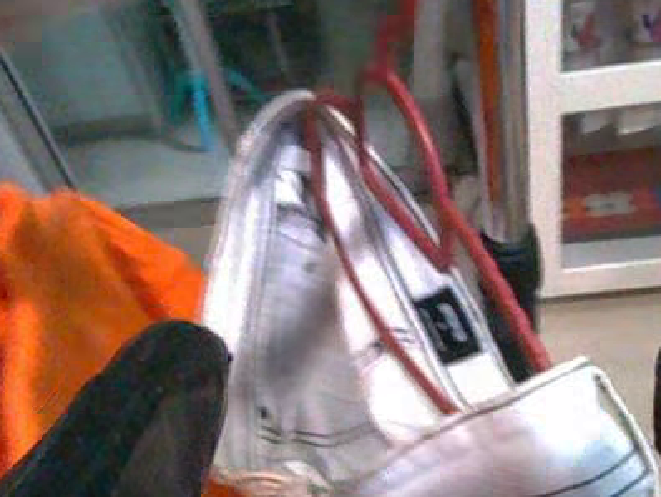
Checking pixel <163, 452> against pixel <44, 346>, the one with less depth is pixel <163, 452>.
Checking pixel <650, 120> against pixel <78, 454>, the one with less depth is pixel <78, 454>.
The distance from the camera to pixel <650, 130> is 960 millimetres.
Pixel <608, 132> is at a depth of 970 millimetres.
The distance between the lens and pixel <598, 140> is 979 millimetres.
